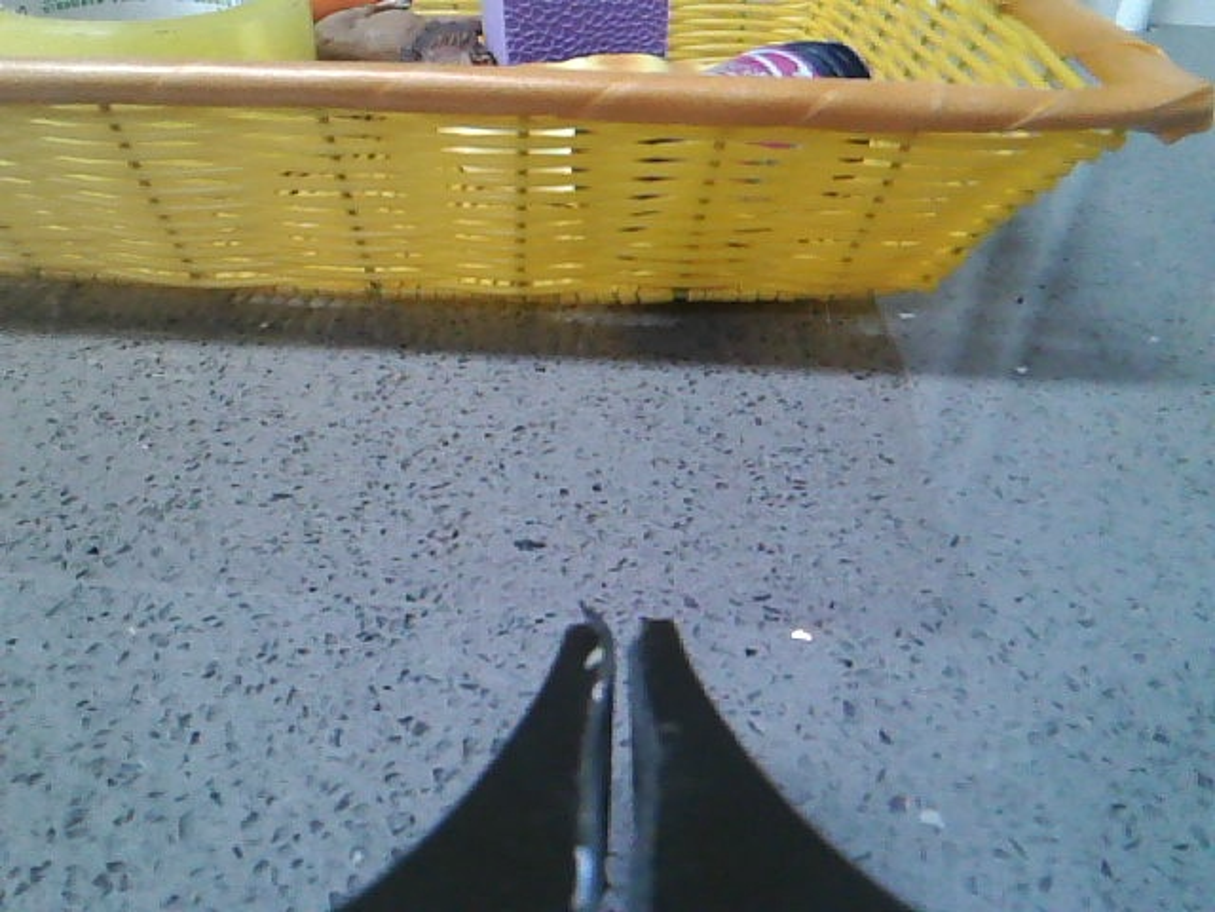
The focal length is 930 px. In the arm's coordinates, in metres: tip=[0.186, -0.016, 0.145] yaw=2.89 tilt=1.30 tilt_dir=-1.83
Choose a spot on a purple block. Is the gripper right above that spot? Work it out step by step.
Purple block: at (524, 29)
Spot straight below the gripper: (617, 860)
Offset right in the picture ≈ -0.026 m
Offset up in the picture ≈ 0.269 m
Picture right, in the arm's axes = (cos(yaw), sin(yaw)) = (cos(2.89), sin(2.89)) = (-0.969, 0.249)
Picture up, in the arm's axes = (-sin(yaw), cos(yaw)) = (-0.249, -0.969)
Move = offset right × picture right + offset up × picture up = -0.026 × (-0.969, 0.249) + 0.269 × (-0.249, -0.969) = (-0.042, -0.267) m
Target = tip + move = (0.186, -0.016) + (-0.042, -0.267) = (0.144, -0.283) m
Distance to move = √((-0.042)² + (-0.267)²) = 0.270 m
Lined up (within 0.02 m)? 0.270 ≥ 0.02, so no
